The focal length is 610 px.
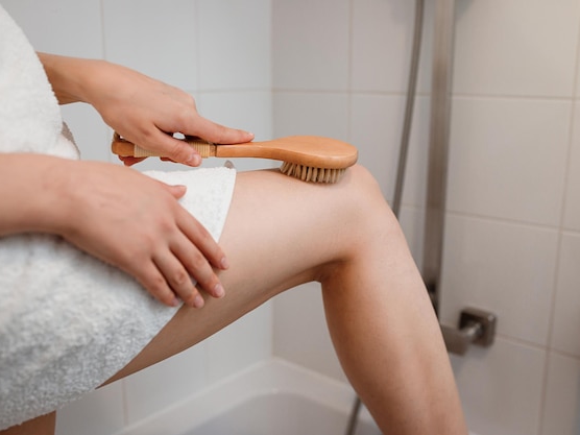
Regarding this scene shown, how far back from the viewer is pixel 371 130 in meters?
1.17

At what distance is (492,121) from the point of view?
101cm

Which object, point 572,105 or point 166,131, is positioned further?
point 572,105

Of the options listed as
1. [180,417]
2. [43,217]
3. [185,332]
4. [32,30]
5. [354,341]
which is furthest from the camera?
[180,417]

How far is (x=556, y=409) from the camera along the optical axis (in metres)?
1.02

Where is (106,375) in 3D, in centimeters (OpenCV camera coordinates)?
(-15, 13, 49)

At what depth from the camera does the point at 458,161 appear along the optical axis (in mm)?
1061

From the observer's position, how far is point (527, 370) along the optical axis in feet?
3.44

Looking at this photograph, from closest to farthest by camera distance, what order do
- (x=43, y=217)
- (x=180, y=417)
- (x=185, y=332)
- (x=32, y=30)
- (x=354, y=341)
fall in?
(x=43, y=217), (x=185, y=332), (x=354, y=341), (x=32, y=30), (x=180, y=417)

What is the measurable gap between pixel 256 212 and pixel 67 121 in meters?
0.53

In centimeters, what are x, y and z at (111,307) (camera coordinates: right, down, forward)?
(-13, 7, 45)

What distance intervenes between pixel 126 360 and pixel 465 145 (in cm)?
75

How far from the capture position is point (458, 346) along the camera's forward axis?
1069 mm

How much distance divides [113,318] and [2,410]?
0.11 meters

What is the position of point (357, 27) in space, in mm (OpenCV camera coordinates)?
(127, -359, 1155)

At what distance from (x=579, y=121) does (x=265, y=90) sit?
2.05 ft

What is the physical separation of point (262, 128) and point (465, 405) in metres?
0.68

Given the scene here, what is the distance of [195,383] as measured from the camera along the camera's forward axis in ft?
4.03

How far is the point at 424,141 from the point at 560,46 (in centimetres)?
27

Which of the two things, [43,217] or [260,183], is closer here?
[43,217]

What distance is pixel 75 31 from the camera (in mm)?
922

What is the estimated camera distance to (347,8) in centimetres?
116

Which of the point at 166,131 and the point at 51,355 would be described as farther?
the point at 166,131
